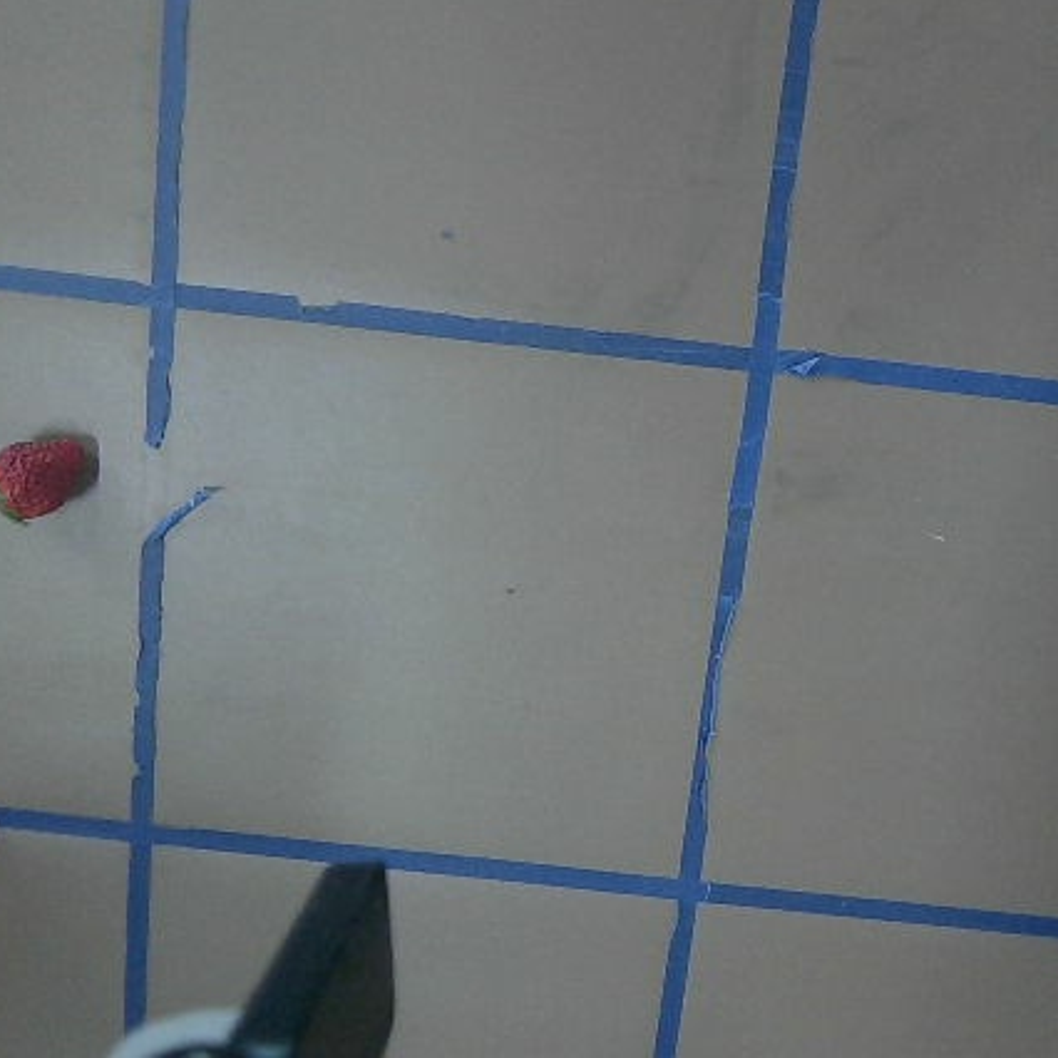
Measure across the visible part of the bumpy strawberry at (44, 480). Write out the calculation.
Real span ≈ 3.0 cm
Endpoints: (17, 442), (61, 505)
Span in pixels = √((61 − 17)² + (505 − 442)²) = 77 px
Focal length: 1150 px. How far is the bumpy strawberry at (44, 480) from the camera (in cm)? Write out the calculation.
Depth = focal length × real span ÷ span in pixels = 1150 × 3.0 ÷ 77 = 44.8 cm
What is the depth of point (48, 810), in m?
0.51
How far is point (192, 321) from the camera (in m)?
0.47
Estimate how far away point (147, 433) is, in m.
0.48
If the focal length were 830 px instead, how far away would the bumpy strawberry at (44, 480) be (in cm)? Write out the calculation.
Depth = focal length × real span ÷ span in pixels = 830 × 3.0 ÷ 77 = 32.3 cm
